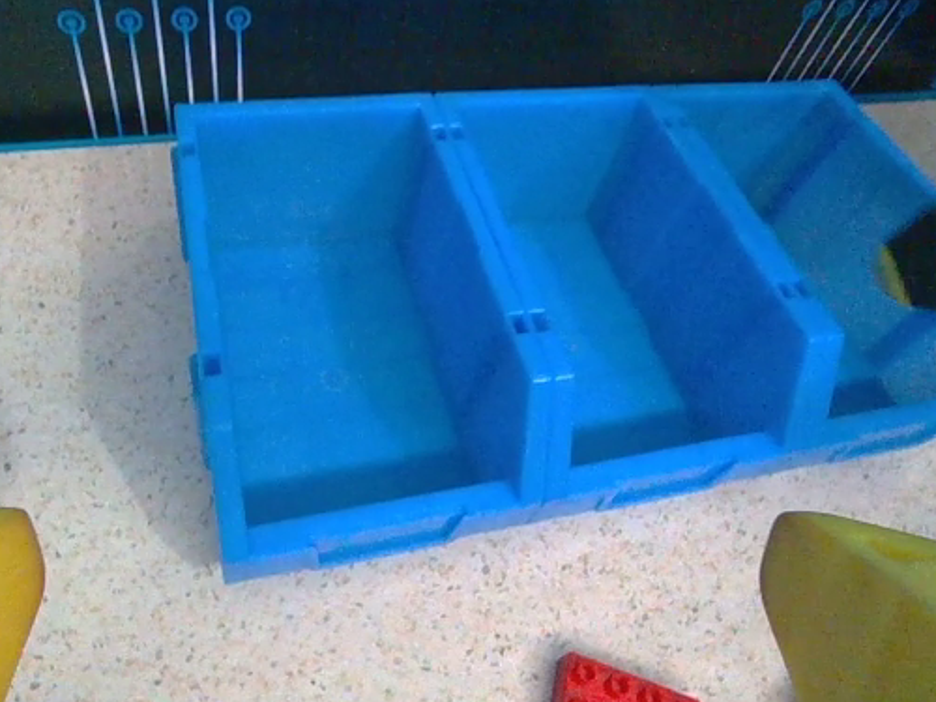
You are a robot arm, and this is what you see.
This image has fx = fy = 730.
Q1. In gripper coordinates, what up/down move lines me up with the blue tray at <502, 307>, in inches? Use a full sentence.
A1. In the end effector's frame, the vertical correction needed to align with the blue tray at <502, 307> is 3.8in down.

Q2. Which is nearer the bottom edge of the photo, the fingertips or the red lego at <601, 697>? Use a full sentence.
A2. The red lego at <601, 697> is closer to the bottom edge than the fingertips.

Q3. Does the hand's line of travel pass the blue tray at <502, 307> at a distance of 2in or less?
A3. No

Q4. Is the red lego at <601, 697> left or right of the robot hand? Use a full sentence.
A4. Measured against the claw, the red lego at <601, 697> lies right.

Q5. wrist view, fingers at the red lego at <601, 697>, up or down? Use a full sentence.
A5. As shown by the wrist cam, the gripper reaches the red lego at <601, 697> in aim by moving down.

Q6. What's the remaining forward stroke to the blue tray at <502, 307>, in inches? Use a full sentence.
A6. The forward distance from the fingertips along the gripper's pointing direction to the blue tray at <502, 307> is 9.4in.

